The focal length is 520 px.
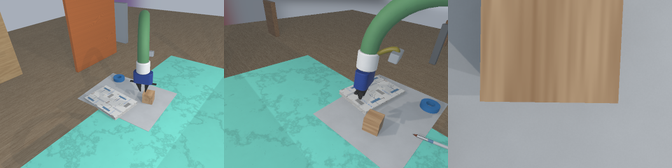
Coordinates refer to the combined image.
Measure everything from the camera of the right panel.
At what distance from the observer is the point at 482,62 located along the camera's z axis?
0.19m

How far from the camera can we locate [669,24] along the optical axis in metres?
0.25

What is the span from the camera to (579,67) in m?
0.20

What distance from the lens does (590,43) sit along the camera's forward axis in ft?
0.64

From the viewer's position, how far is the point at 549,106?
0.25 m
